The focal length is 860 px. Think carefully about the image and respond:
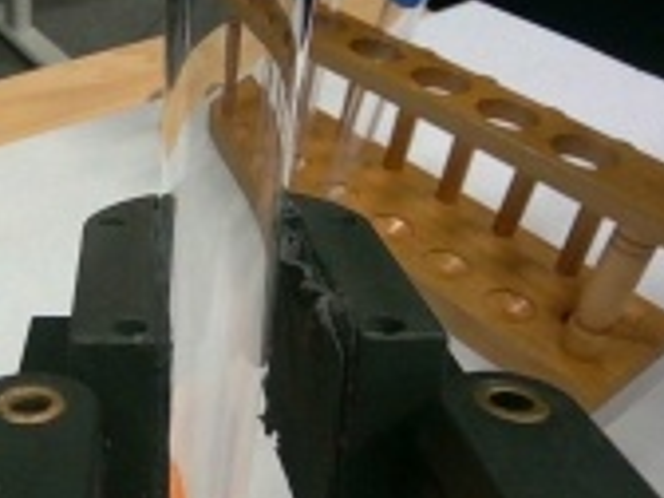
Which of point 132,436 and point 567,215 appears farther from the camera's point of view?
point 567,215

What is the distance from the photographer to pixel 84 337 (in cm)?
7.5

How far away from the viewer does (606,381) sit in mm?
332

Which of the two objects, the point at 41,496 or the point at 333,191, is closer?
the point at 41,496

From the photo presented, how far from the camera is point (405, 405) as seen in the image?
0.078 metres

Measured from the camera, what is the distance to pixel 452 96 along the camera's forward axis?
33.1 centimetres

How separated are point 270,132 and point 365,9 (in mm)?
595

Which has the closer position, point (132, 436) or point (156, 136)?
point (132, 436)

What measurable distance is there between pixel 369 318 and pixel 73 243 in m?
0.300

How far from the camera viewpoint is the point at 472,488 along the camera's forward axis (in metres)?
0.069

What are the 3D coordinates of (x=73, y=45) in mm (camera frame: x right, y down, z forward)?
(-582, -462, 1867)

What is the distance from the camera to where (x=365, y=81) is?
0.343m

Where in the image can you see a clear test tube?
(231,164)

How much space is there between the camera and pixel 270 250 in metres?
0.082

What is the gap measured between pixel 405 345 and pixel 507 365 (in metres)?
0.275

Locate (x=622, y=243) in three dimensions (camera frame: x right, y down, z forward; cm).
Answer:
(9.2, -0.2, 30.9)

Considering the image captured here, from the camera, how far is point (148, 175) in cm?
40.7

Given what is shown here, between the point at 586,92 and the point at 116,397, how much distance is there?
0.519 meters
